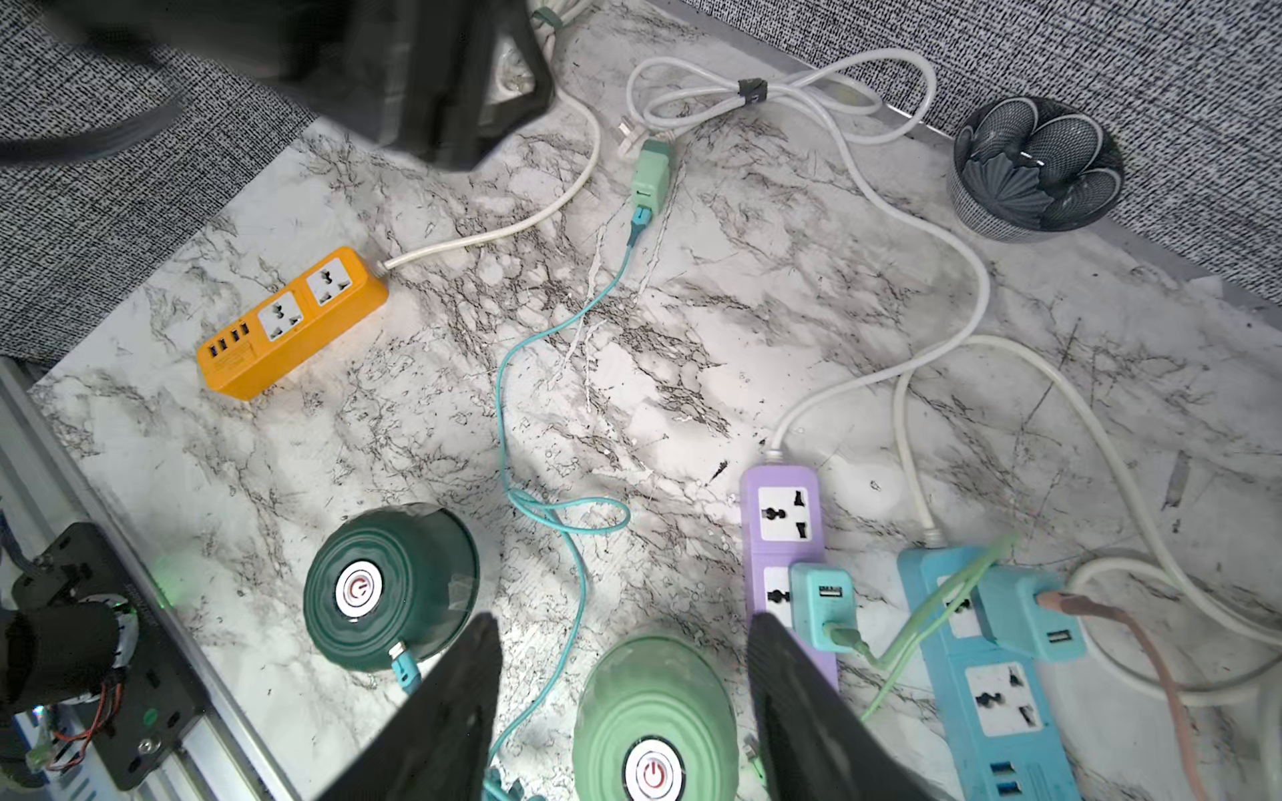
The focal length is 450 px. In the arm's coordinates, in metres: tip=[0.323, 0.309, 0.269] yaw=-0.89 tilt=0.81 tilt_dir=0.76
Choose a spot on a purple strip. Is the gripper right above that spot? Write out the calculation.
Purple strip: at (780, 526)
Where the gripper would land: (652, 586)
Error right in the picture ≈ 0.089 m
Error up in the picture ≈ 0.039 m
Picture right, in the arm's axes = (cos(yaw), sin(yaw)) = (cos(-0.89), sin(-0.89)) = (0.629, -0.777)
Picture up, in the arm's axes = (-sin(yaw), cos(yaw)) = (0.777, 0.629)
Move = error right × picture right + error up × picture up = 0.089 × (0.629, -0.777) + 0.039 × (0.777, 0.629) = (0.086, -0.045) m
New position = tip + move = (0.323, 0.309) + (0.086, -0.045) = (0.409, 0.264) m
Distance to move = √(0.086² + (-0.045)²) = 0.097 m
Lined up (within 0.02 m)? 0.097 ≥ 0.02, so no
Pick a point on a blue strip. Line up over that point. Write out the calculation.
Blue strip: at (983, 678)
Where the gripper would land: (652, 586)
Error right in the picture ≈ 0.202 m
Error up in the picture ≈ -0.044 m
Picture right, in the arm's axes = (cos(yaw), sin(yaw)) = (cos(-0.89), sin(-0.89)) = (0.629, -0.777)
Picture up, in the arm's axes = (-sin(yaw), cos(yaw)) = (0.777, 0.629)
Move = error right × picture right + error up × picture up = 0.202 × (0.629, -0.777) + (-0.044) × (0.777, 0.629) = (0.093, -0.185) m
New position = tip + move = (0.323, 0.309) + (0.093, -0.185) = (0.416, 0.124) m
Distance to move = √(0.093² + (-0.185)²) = 0.207 m
Lined up already (within 0.02 m)? 0.207 ≥ 0.02, so no
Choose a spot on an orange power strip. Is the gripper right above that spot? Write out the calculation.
Orange power strip: at (292, 323)
Where the gripper would land: (652, 586)
Error right in the picture ≈ -0.314 m
Error up in the picture ≈ 0.197 m
Picture right, in the arm's axes = (cos(yaw), sin(yaw)) = (cos(-0.89), sin(-0.89)) = (0.629, -0.777)
Picture up, in the arm's axes = (-sin(yaw), cos(yaw)) = (0.777, 0.629)
Move = error right × picture right + error up × picture up = -0.314 × (0.629, -0.777) + 0.197 × (0.777, 0.629) = (-0.044, 0.368) m
New position = tip + move = (0.323, 0.309) + (-0.044, 0.368) = (0.279, 0.677) m
Distance to move = √((-0.044)² + 0.368²) = 0.371 m
Lined up (within 0.02 m)? 0.371 ≥ 0.02, so no
